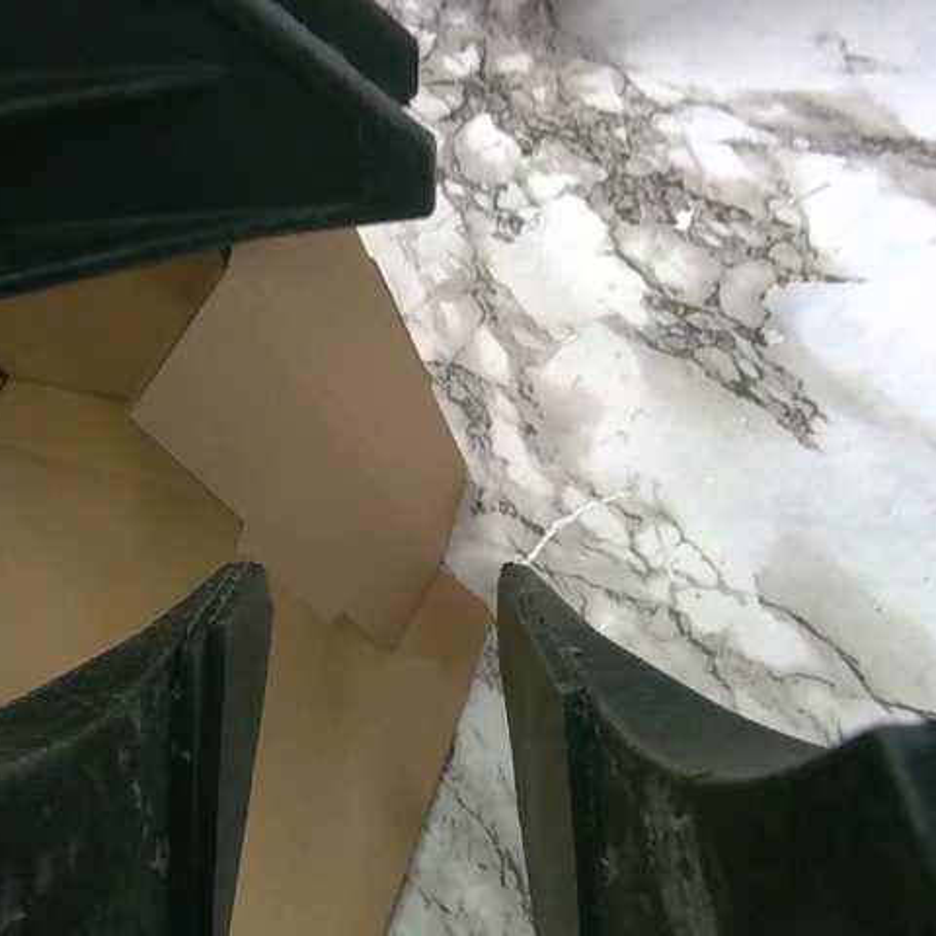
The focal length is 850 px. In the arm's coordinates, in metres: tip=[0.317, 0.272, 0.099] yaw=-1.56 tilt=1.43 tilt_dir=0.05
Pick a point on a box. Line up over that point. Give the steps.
Box: pixel (184, 398)
Spot straight below the gripper: (477, 711)
Error right in the picture ≈ -0.026 m
Error up in the picture ≈ 0.023 m
Picture right, in the arm's axes = (cos(yaw), sin(yaw)) = (cos(-1.56), sin(-1.56)) = (0.011, -1.000)
Picture up, in the arm's axes = (-sin(yaw), cos(yaw)) = (1.000, 0.011)
Move = error right × picture right + error up × picture up = -0.026 × (0.011, -1.000) + 0.023 × (1.000, 0.011) = (0.023, 0.026) m
Goal = tip + move = (0.317, 0.272) + (0.023, 0.026) = (0.340, 0.298) m
Distance to move = √(0.023² + 0.026²) = 0.035 m
Lined up already (within 0.02 m)? 0.035 ≥ 0.02, so no
